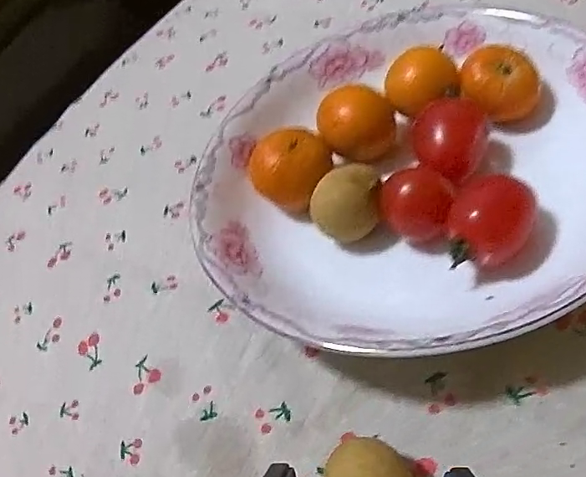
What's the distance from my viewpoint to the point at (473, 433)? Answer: 18.7 cm
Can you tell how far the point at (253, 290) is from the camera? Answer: 21.9 cm
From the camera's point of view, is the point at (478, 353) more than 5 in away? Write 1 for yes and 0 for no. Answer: 1
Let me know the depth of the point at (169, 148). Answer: 34.2 cm
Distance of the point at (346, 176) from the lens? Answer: 23.3 cm
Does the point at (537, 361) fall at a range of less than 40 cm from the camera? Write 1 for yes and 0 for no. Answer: 1
